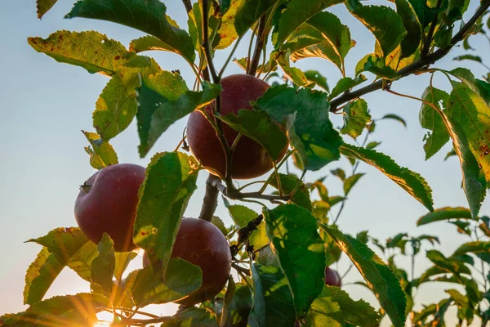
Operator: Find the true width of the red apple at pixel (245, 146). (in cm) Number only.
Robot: 7.4
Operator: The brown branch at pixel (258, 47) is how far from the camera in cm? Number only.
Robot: 61.0
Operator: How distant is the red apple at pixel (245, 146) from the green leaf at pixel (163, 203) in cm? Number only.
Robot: 7.9
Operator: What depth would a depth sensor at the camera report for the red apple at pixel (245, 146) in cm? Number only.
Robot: 56.5
